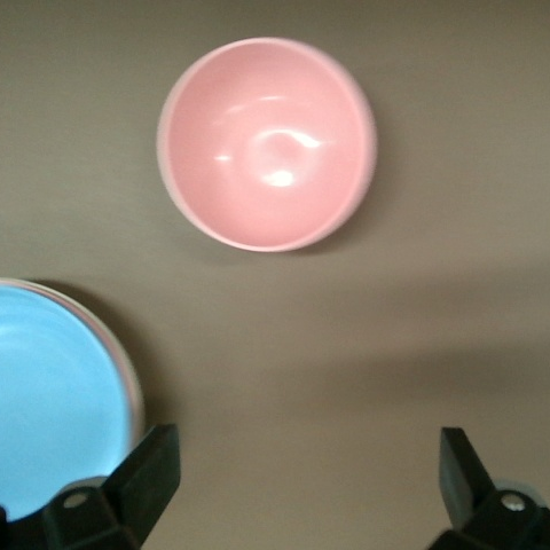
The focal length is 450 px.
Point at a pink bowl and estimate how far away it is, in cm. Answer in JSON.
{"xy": [268, 142], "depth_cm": 32.8}
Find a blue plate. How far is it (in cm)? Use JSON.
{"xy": [42, 395], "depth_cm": 34.5}
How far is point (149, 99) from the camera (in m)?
0.335
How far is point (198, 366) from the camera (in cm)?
35.2
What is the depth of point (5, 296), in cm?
32.5
